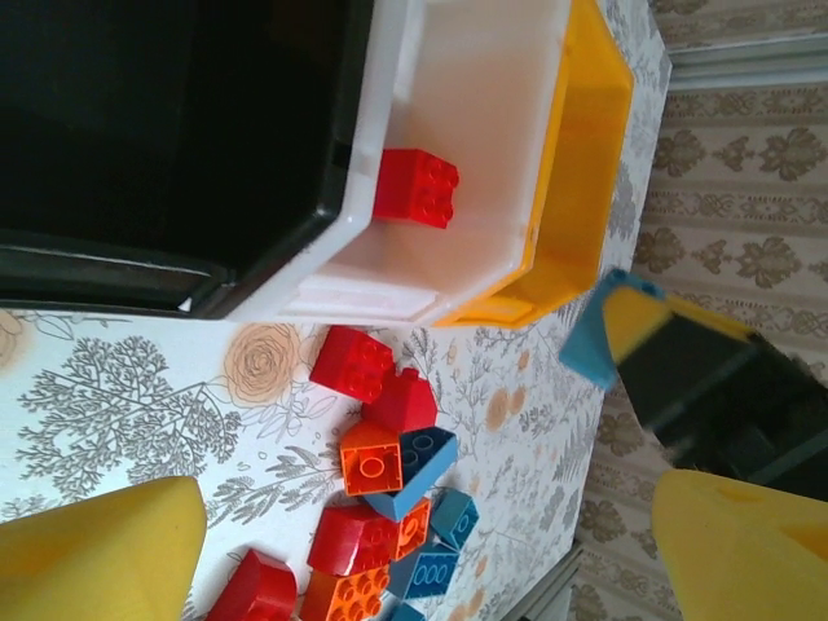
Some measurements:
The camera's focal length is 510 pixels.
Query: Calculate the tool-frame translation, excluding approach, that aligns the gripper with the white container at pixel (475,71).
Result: right by 2.6 cm, up by 7.0 cm
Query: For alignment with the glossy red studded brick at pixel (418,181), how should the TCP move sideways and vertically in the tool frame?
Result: left by 0.2 cm, up by 2.5 cm
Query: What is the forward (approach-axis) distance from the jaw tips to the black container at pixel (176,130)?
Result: 11.5 cm
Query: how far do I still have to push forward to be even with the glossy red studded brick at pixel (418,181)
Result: 16.0 cm
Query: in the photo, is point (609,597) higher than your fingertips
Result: no
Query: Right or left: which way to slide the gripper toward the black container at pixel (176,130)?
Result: left
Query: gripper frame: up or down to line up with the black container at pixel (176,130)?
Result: up
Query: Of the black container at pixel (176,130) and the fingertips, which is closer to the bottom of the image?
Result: the fingertips
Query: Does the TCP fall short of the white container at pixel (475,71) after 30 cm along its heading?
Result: no
